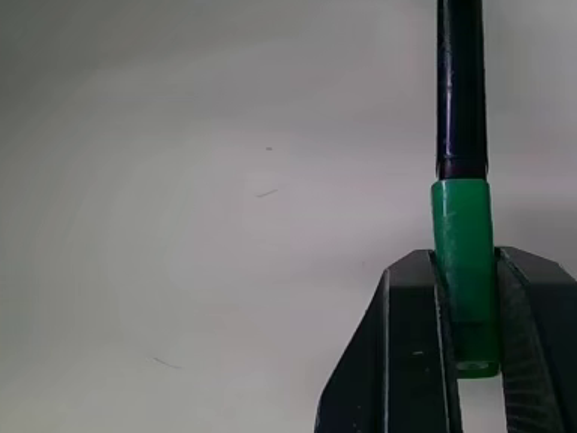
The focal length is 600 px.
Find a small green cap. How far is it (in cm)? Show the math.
Pixel: (462, 260)
Edges: (460, 180), (471, 378)
Size in the image = √((471 − 460)² + (378 − 180)²) = 198 px
True size ≈ 3.2 cm
Depth = focal length × true size / size in the image = 600 × 3.2 / 198 = 9.7 cm
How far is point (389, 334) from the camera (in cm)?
7.1
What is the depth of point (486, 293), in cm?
9.3
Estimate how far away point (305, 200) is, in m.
0.22
